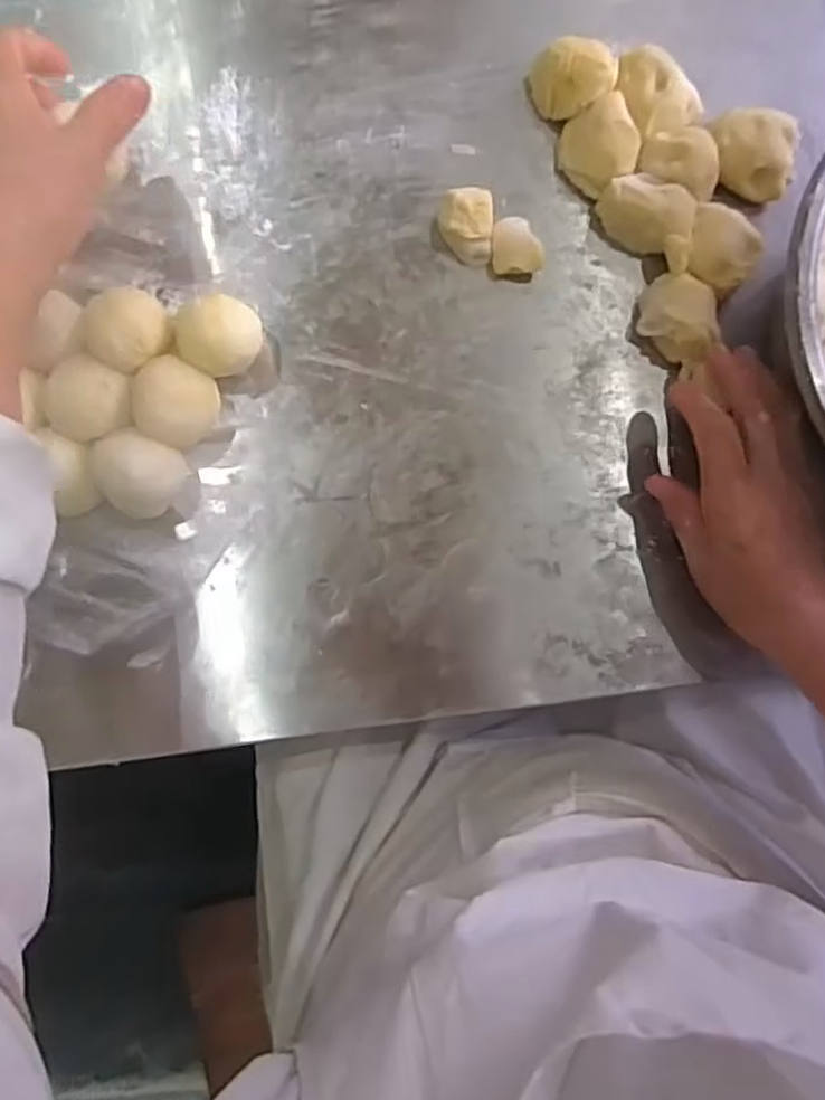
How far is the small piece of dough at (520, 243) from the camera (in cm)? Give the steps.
Edges: (517, 216), (517, 278)
Actual size ≈ 3.9 cm
Apparent size = 278 - 216 = 62 px
Focal length ≈ 790 px
Depth = focal length × actual size / apparent size = 790 × 3.9 / 62 = 49.7 cm
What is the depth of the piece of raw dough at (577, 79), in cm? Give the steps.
Edges: (532, 104), (610, 48)
Actual size ≈ 6.0 cm
Apparent size = √((610 - 532)² + (104 - 48)²) = 96 px
Depth = focal length × actual size / apparent size = 790 × 6.0 / 96 = 49.4 cm
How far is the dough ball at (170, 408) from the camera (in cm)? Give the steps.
Edges: (174, 355), (174, 448)
Actual size ≈ 5.4 cm
Apparent size = 448 - 355 = 93 px
Depth = focal length × actual size / apparent size = 790 × 5.4 / 93 = 45.9 cm
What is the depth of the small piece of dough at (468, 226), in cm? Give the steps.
Edges: (466, 186), (466, 264)
Actual size ≈ 4.8 cm
Apparent size = 264 - 186 = 78 px
Depth = focal length × actual size / apparent size = 790 × 4.8 / 78 = 48.6 cm
